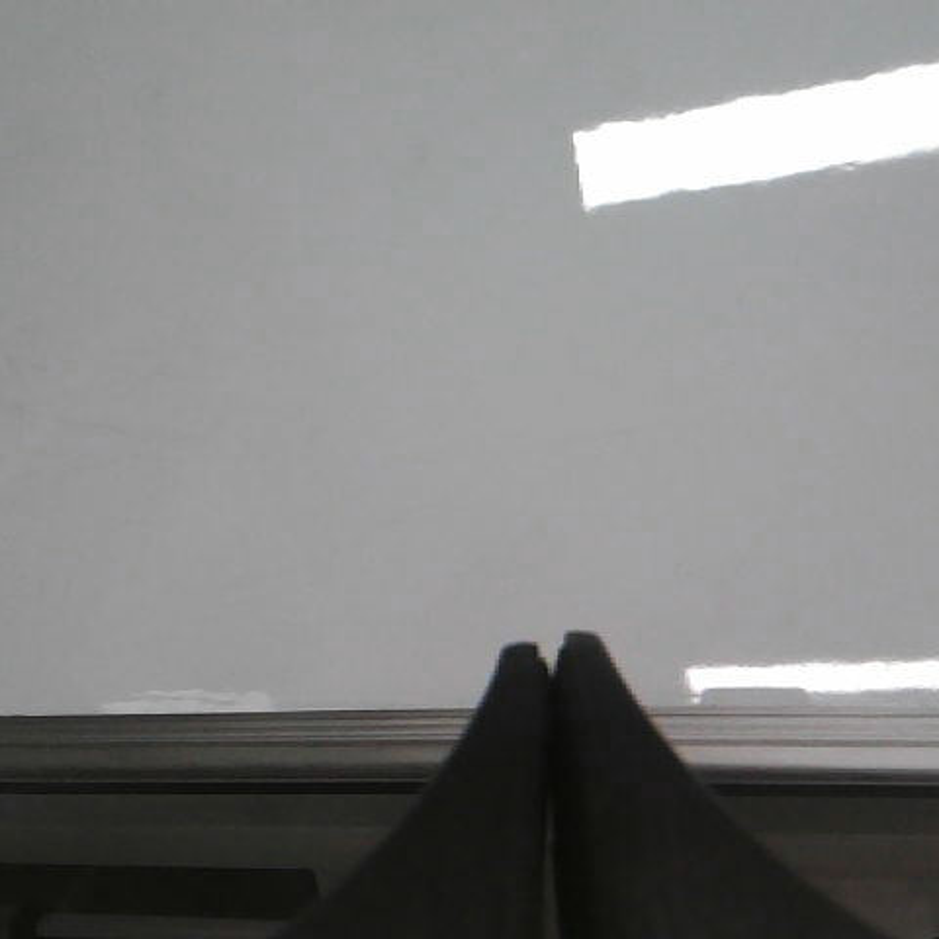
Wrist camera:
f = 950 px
Compared with the rail at pixel x=900, y=740, the whiteboard at pixel x=218, y=392 sits to the left in the photo.
The vertical direction in the image that takes the gripper toward the rail at pixel x=900, y=740 is down.
Toward the rail at pixel x=900, y=740, the whiteboard at pixel x=218, y=392 must move in the image in this vertical direction: down.
